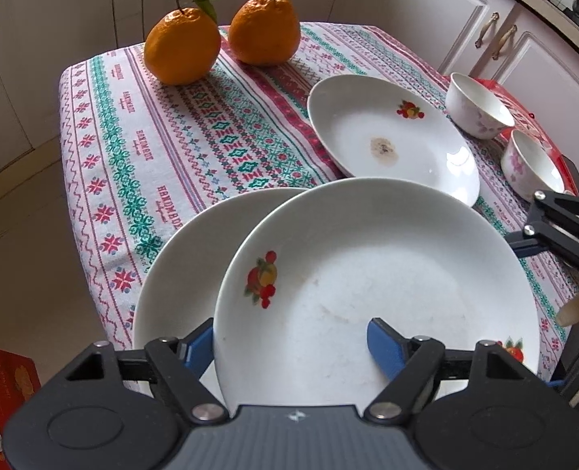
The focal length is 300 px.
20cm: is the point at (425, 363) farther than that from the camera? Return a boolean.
false
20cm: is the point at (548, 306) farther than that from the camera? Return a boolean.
true
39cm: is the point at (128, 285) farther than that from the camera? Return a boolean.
false
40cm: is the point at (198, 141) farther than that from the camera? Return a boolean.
false
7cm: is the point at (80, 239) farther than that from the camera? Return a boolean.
true
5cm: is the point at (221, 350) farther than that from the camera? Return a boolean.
true
